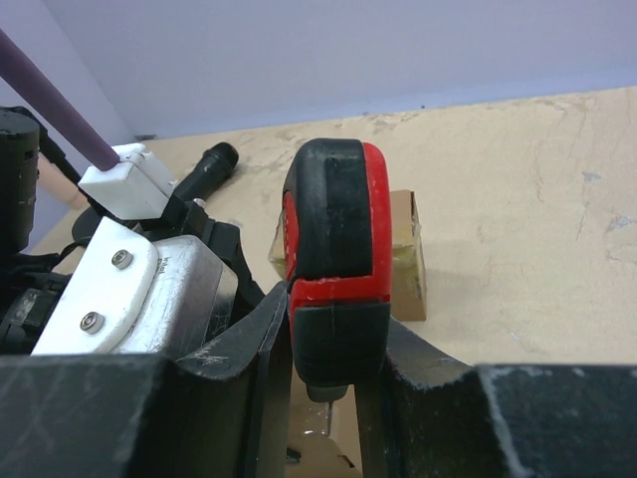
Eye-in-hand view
the red-and-black cutter at pixel <333, 219> camera range - 0.07 m.
nearer the camera, the spot at pixel <523, 251> or the spot at pixel <122, 19> - The spot at pixel <523, 251>.
estimated 3D distance, the red-and-black cutter at pixel <333, 219> to the spot at pixel <467, 117> - 0.54 m.
measured depth of the spot at pixel <429, 233> - 0.41 m.
more remote of the spot at pixel <573, 421> and the spot at pixel <215, 151> - The spot at pixel <215, 151>.
the spot at pixel <122, 19> to the spot at pixel <573, 421> dist - 0.81 m.
distance from camera to the spot at pixel <467, 117> - 0.54 m.
depth at the spot at pixel <429, 107> - 0.61 m.
